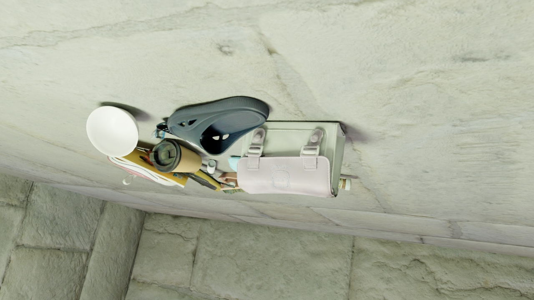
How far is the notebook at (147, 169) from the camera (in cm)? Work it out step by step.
Edge pixels: (108, 157), (187, 179)
Physical size across the view ≈ 24.0 cm
Size in the image = sqrt((187 - 108)^2 + (179 - 157)^2) = 82 px
Focal length ≈ 380 px
Depth = focal length * physical size / size in the image = 380 * 24.0 / 82 = 111.2 cm
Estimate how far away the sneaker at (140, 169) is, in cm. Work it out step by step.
Edge pixels: (107, 155), (172, 185)
Physical size across the view ≈ 23.0 cm
Size in the image = sqrt((172 - 107)^2 + (185 - 155)^2) = 72 px
Depth = focal length * physical size / size in the image = 380 * 23.0 / 72 = 121.4 cm
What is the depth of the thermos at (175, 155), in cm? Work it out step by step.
Edge pixels: (154, 146), (198, 170)
Physical size across the view ≈ 14.0 cm
Size in the image = sqrt((198 - 154)^2 + (170 - 146)^2) = 50 px
Depth = focal length * physical size / size in the image = 380 * 14.0 / 50 = 106.4 cm
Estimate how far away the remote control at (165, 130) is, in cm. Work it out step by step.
Edge pixels: (155, 138), (194, 120)
Physical size across the view ≈ 10.0 cm
Size in the image = sqrt((194 - 155)^2 + (138 - 120)^2) = 43 px
Depth = focal length * physical size / size in the image = 380 * 10.0 / 43 = 88.4 cm
